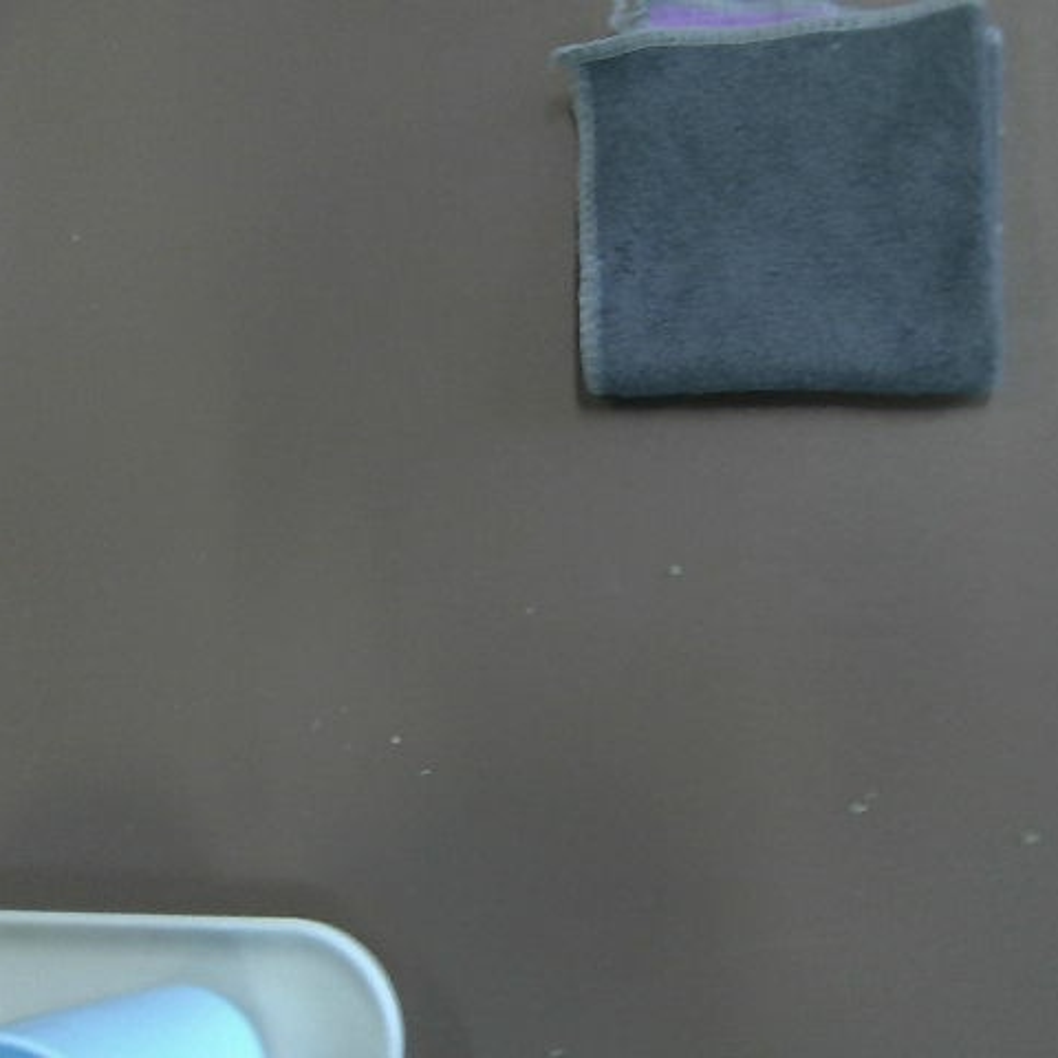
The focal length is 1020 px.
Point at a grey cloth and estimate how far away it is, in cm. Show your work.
Position in the image: (787, 181)
Edges: (581, 199), (998, 196)
Span in pixels = sqrt((998 - 581)**2 + (199 - 196)**2) = 417 px
Physical span ~ 12.4 cm
Distance from the camera = focal length * physical span / span in pixels = 1020 * 12.4 / 417 = 30.3 cm
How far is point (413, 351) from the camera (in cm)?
32.3
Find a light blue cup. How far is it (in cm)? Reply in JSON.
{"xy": [181, 1019], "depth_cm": 27.4}
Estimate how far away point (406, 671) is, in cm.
30.5
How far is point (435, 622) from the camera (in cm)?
30.7
